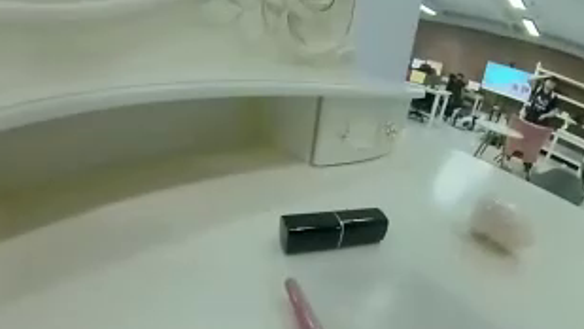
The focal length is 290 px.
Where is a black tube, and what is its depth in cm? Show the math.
Location: (331, 231)
Edges: (279, 235), (387, 225)
Size in pixels = √((387 - 279)² + (235 - 225)²) = 108 px
True size ≈ 7.3 cm
Distance from the camera = focal length · true size / size in pixels = 290 · 7.3 / 108 = 19.6 cm
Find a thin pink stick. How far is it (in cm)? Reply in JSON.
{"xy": [309, 322], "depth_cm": 13.4}
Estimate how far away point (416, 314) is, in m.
0.151
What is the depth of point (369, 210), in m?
0.198
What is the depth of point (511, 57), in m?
3.507
